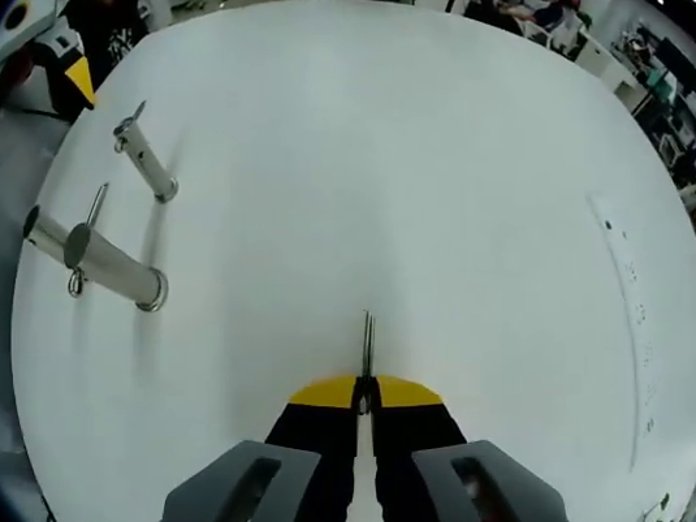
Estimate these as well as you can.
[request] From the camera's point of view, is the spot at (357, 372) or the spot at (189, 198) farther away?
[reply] the spot at (189, 198)
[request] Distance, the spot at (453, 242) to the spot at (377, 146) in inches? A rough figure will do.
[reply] 3 inches
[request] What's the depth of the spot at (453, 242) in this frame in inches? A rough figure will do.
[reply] 6 inches
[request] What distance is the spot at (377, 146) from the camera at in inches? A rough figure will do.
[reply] 7 inches
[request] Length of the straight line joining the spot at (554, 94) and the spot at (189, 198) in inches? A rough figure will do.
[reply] 19 inches
